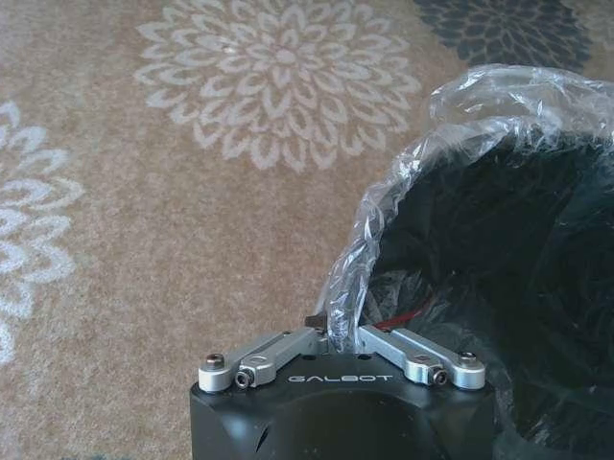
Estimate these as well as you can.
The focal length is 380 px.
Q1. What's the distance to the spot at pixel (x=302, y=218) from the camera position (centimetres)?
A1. 49.1 centimetres

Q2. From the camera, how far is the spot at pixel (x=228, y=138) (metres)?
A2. 0.524 metres

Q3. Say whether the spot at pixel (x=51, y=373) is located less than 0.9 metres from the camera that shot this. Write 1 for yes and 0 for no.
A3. 1

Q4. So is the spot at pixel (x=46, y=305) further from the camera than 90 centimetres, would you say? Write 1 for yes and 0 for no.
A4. 0

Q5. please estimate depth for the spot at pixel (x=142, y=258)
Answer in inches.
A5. 17.2 inches

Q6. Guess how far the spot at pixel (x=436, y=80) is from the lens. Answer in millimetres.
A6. 646 millimetres

